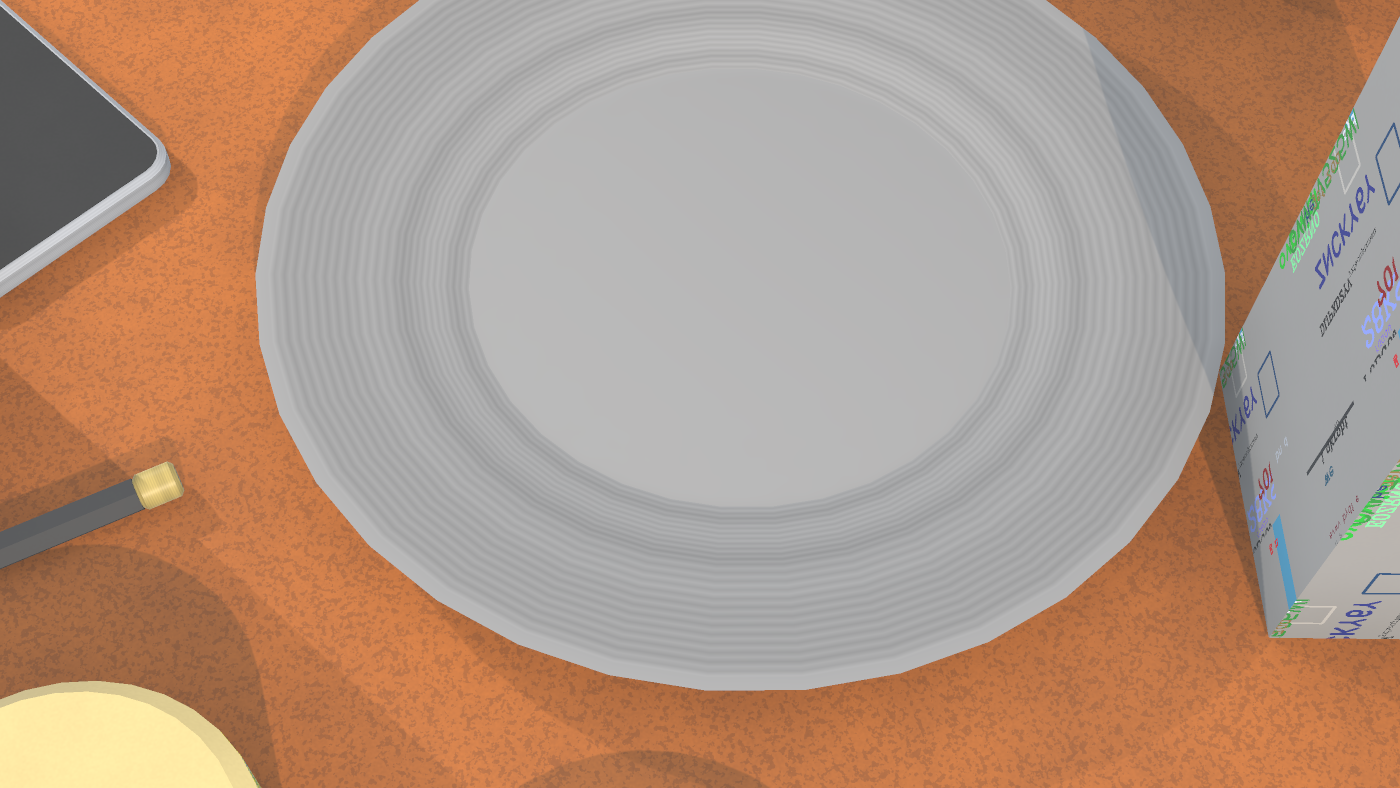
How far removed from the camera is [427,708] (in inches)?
15.05

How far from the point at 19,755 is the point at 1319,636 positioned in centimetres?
28.7

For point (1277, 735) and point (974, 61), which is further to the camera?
point (974, 61)

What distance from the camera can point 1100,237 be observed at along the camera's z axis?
442 millimetres

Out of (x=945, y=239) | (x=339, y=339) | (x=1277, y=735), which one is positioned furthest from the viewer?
(x=945, y=239)

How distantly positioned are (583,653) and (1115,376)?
150 mm

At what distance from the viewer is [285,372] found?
410 mm

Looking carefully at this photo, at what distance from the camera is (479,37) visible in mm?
475

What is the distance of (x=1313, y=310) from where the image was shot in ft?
1.207

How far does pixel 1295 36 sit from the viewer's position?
49.7 centimetres

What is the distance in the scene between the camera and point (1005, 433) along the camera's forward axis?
414mm

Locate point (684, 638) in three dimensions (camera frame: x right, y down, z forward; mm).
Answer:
(-3, 55, 376)

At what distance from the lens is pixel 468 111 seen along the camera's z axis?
1.524 feet

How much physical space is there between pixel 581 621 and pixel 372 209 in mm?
133

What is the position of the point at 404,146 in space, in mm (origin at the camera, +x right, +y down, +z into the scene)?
(-80, -67, 455)

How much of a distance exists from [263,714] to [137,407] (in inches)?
3.62

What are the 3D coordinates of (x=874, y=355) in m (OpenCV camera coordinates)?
(0.045, -0.010, 0.430)

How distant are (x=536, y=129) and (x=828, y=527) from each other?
0.147 meters

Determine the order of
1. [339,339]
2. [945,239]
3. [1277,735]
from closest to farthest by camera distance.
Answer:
[1277,735] → [339,339] → [945,239]

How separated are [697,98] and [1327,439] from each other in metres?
0.201

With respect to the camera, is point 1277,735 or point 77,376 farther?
point 77,376

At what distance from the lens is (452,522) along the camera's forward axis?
0.392m

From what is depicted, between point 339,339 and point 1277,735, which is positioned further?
point 339,339
